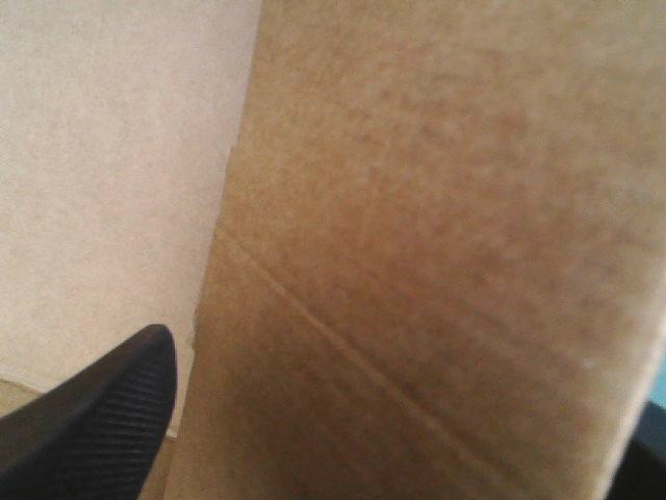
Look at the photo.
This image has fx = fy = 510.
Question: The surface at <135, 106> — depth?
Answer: 17.3 cm

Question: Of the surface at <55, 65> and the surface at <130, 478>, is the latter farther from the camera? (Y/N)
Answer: N

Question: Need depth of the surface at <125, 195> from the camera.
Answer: 17.8 cm

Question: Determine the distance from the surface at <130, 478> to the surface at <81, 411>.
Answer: 2.6 cm

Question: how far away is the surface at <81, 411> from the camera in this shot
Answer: 8.2 cm

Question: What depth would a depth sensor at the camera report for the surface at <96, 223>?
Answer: 18.1 cm

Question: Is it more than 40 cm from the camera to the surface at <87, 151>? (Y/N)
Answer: N

